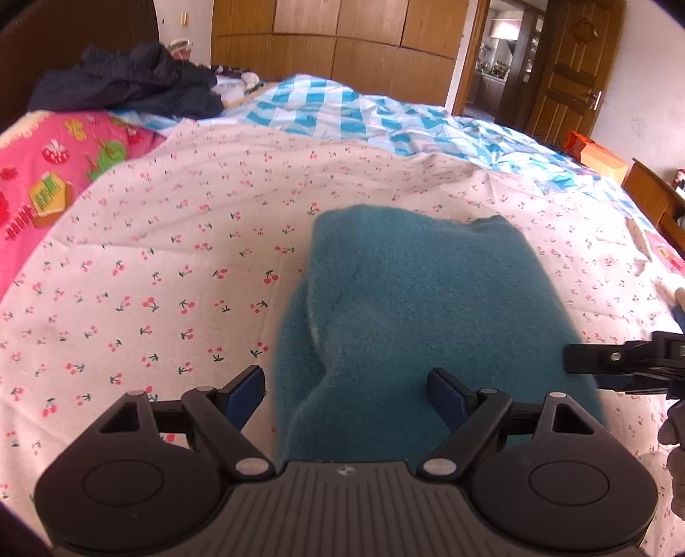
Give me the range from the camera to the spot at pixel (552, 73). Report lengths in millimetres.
Its depth is about 1834 millimetres.
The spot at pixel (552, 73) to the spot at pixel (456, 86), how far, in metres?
That's roughly 1.077 metres.
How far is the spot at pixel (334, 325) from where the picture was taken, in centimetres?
It's roughly 18.2 centimetres from the lens.
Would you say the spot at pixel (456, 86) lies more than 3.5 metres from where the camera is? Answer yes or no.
No.
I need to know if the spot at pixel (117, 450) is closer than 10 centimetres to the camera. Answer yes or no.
Yes.
